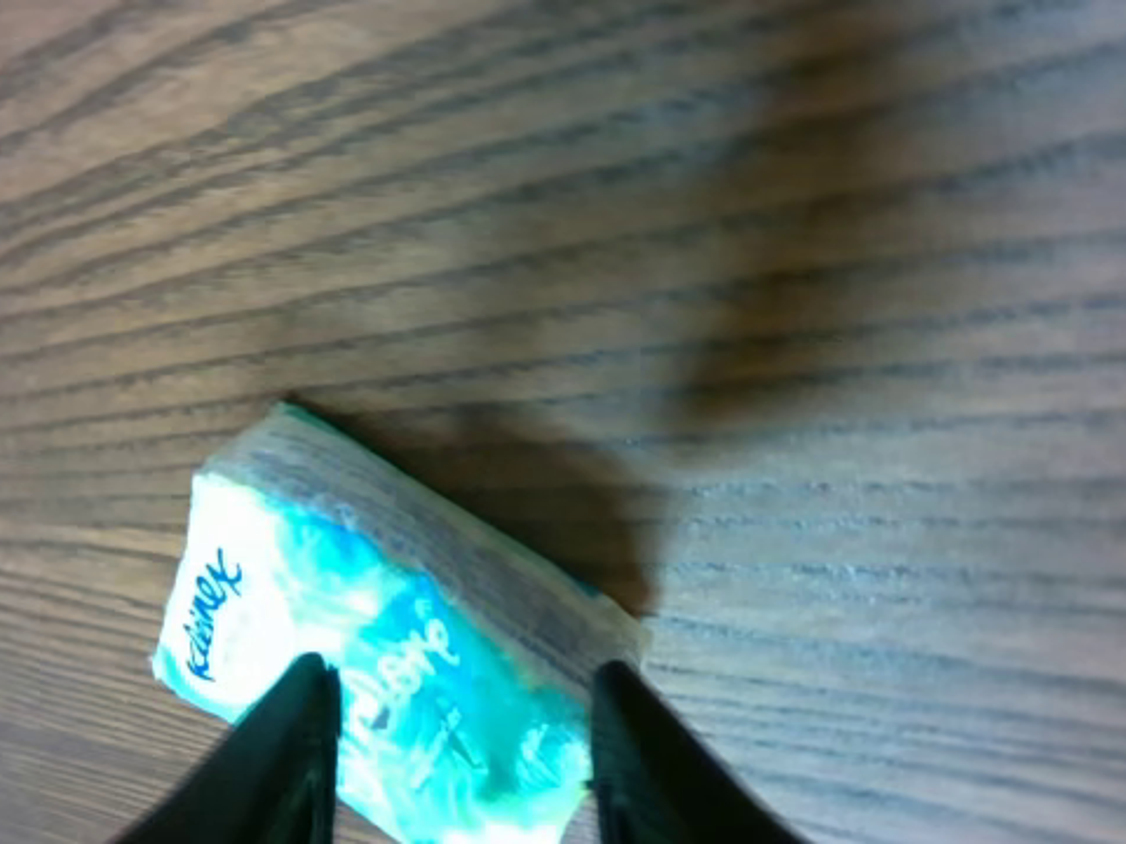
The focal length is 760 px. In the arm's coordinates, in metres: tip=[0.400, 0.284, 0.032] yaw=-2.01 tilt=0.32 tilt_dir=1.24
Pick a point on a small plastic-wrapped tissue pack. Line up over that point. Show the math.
Small plastic-wrapped tissue pack: at (341, 566)
Going straight down, the gripper lands at: (508, 639)
Error right in the picture ≈ -0.025 m
Error up in the picture ≈ 0.006 m
Picture right, in the arm's axes = (cos(yaw), sin(yaw)) = (cos(-2.01), sin(-2.01)) = (-0.425, -0.905)
Picture up, in the arm's axes = (-sin(yaw), cos(yaw)) = (0.905, -0.425)
Move = error right * picture right + error up * picture up = -0.025 * (-0.425, -0.905) + 0.006 * (0.905, -0.425) = (0.016, 0.020) m
Target = tip + move = (0.400, 0.284) + (0.016, 0.020) = (0.416, 0.304) m
Distance to move = sqrt(0.016^2 + 0.020^2) = 0.026 m
Lined up before the move (within 0.02 m)? 0.026 >= 0.02, so no
